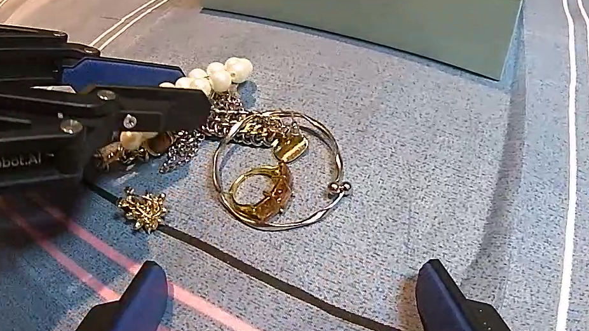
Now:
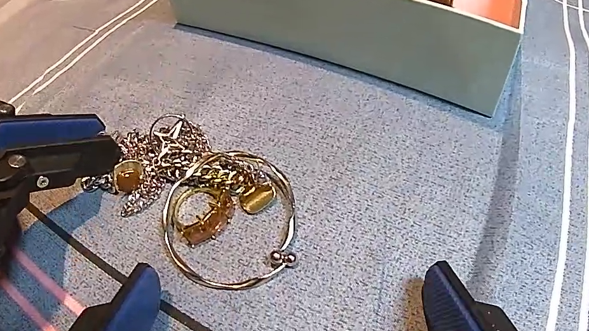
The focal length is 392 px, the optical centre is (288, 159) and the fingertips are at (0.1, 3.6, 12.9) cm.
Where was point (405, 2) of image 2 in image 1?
out of view
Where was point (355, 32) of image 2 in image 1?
[371, 6]
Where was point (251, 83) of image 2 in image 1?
[278, 54]
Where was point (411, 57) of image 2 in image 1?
[423, 29]
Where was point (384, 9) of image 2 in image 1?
out of view
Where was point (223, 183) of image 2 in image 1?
[257, 138]
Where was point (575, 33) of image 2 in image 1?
[573, 10]
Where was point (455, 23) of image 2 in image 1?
out of view
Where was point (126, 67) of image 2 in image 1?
[157, 47]
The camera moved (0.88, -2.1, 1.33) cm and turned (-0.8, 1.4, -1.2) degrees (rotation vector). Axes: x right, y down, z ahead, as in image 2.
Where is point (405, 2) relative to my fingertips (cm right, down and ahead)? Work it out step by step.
Same point in image 1: out of view, so can't triangulate
Depth ≈ 14.5 cm
Right of the camera ≈ 4.7 cm
Down from the camera ≈ -6.4 cm
From the fingertips = (right, down, depth) − fingertips = (4.7, -6.4, 14.5) − (0.1, 3.6, 12.9) = (4.6, -10.0, 1.6) cm
Would closing now pinch that exact spot? no
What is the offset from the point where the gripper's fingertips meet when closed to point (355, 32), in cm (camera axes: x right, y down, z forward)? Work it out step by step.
Same point in image 1: (371, 6)
Lens distortion: too large to triangulate
Depth ≈ 17.2 cm
Right of the camera ≈ 3.1 cm
Down from the camera ≈ -5.8 cm
From the fingertips = (right, down, depth) − fingertips = (3.1, -5.8, 17.2) − (0.1, 3.6, 12.9) = (3.0, -9.4, 4.3) cm
Would closing now pinch that exact spot? no
